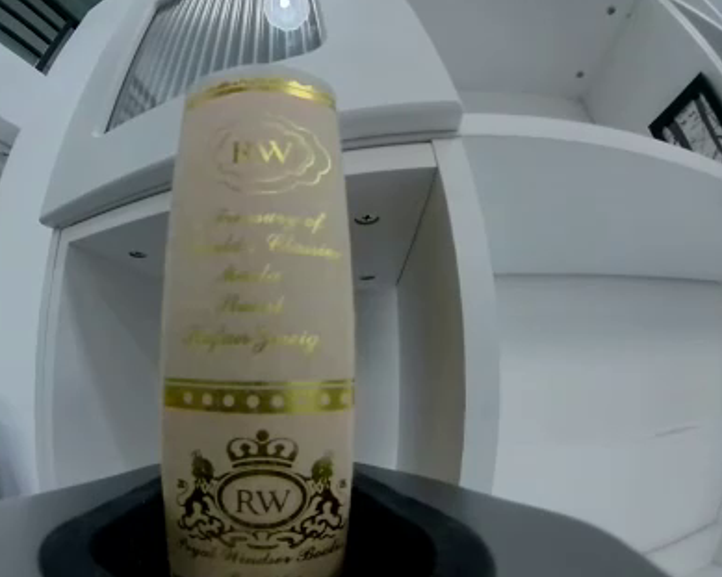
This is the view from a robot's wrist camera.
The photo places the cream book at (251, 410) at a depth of 0.050 m.
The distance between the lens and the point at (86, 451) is 0.124 m.
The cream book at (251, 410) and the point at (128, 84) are 0.290 m apart.
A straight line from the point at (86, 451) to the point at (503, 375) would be 0.444 m long.
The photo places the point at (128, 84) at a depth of 0.163 m.
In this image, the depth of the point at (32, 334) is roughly 0.379 m.
